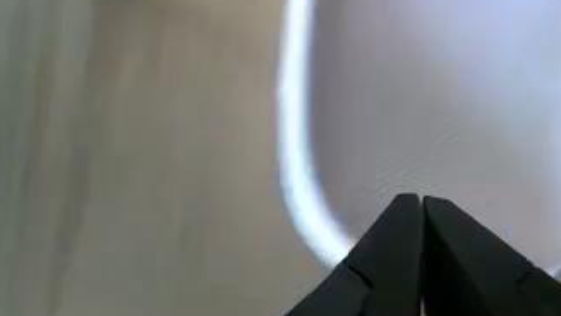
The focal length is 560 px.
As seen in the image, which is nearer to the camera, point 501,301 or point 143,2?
point 501,301

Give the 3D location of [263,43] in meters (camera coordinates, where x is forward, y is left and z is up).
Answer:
(0.145, 0.004, 0.029)

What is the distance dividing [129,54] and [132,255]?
0.048m

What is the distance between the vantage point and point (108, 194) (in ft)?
0.461

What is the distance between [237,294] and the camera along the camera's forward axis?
0.140m

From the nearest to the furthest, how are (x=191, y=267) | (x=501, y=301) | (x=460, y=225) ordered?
(x=501, y=301)
(x=460, y=225)
(x=191, y=267)

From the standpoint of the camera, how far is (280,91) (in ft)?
0.474

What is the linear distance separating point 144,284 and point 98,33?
6.1cm

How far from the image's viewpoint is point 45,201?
140mm

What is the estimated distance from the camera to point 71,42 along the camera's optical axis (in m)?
0.143

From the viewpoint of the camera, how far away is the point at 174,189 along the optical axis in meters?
0.141

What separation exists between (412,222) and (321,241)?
5.4cm

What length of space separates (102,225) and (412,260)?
0.288 feet

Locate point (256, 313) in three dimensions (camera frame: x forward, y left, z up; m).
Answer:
(0.140, 0.005, -0.038)

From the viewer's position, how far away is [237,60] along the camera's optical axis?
0.144 m

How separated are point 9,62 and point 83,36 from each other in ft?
0.056

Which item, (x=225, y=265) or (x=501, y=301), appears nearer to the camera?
(x=501, y=301)

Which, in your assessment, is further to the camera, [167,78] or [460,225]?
[167,78]

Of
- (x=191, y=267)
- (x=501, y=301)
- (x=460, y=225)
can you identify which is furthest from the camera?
(x=191, y=267)

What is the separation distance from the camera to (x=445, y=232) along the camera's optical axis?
8.4cm

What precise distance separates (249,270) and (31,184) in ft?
0.176

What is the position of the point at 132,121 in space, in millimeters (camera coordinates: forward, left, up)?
(142, 35, 9)

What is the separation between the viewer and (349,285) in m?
0.069
